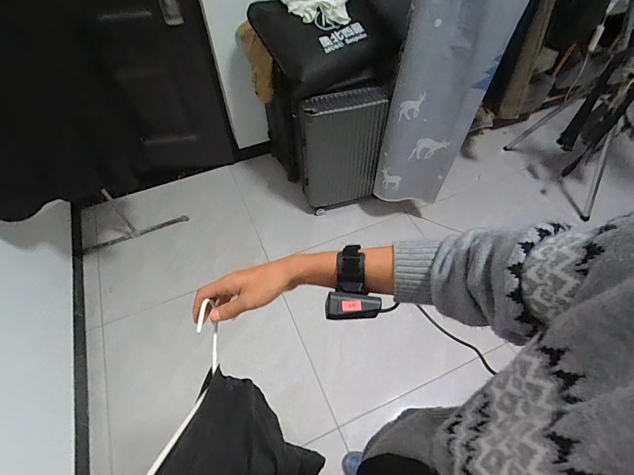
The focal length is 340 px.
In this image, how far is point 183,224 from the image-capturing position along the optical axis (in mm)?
1911

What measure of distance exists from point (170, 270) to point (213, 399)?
5.230 ft

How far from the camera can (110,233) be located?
72.12 inches

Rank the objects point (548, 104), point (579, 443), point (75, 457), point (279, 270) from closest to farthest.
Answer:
point (579, 443), point (279, 270), point (75, 457), point (548, 104)

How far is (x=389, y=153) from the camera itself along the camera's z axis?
61.42 inches

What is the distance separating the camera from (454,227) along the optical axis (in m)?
1.820

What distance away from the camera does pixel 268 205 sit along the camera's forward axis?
1953mm

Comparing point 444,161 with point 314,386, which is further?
point 444,161

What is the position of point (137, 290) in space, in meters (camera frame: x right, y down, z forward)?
(-0.924, 0.275, 1.753)

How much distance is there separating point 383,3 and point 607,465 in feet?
6.728

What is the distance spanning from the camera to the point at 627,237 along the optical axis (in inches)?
8.94

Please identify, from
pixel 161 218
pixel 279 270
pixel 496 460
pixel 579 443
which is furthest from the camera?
pixel 161 218

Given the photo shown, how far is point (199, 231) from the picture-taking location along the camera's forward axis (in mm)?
1945

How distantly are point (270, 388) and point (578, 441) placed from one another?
4.108ft

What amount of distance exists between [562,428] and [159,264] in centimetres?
192.1

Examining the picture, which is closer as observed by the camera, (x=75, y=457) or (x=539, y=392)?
(x=539, y=392)

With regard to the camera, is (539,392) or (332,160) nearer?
(539,392)

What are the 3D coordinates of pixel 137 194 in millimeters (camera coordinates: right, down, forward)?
(-947, -225, 1796)

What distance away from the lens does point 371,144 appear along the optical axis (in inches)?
64.50

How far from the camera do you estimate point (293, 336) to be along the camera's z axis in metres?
1.443

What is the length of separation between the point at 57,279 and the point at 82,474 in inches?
29.40

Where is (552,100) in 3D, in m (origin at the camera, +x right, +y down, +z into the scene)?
(1.453, -0.847, 2.108)

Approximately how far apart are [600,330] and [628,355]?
0.066 feet
